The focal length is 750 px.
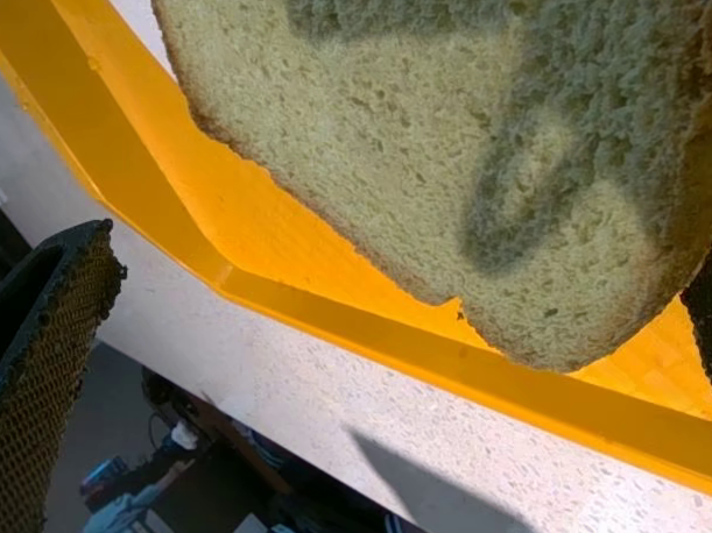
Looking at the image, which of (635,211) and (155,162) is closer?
(635,211)

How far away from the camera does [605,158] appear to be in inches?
3.94

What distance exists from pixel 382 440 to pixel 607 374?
179 mm

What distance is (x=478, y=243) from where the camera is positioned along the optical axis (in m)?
0.130

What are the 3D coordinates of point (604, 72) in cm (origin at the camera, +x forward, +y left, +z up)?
(9.4, -3.0, 2.3)

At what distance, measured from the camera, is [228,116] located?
0.184m

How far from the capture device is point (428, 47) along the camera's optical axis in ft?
0.381

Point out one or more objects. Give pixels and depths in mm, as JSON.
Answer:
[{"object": "bread", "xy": [466, 91], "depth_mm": 114}]

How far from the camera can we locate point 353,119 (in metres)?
0.141

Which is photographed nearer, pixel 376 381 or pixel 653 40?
pixel 653 40

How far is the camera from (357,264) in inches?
10.01

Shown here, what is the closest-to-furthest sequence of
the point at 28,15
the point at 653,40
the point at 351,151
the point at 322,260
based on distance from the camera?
the point at 653,40 → the point at 351,151 → the point at 322,260 → the point at 28,15

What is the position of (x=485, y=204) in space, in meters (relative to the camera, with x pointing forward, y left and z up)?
(0.123, -0.021, 0.010)

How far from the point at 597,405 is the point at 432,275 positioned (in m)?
0.072

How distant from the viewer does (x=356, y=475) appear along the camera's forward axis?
421mm

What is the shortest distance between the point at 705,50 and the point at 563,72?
19mm

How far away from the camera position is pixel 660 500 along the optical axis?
21.0 cm

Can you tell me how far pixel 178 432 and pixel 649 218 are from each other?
41.89 inches
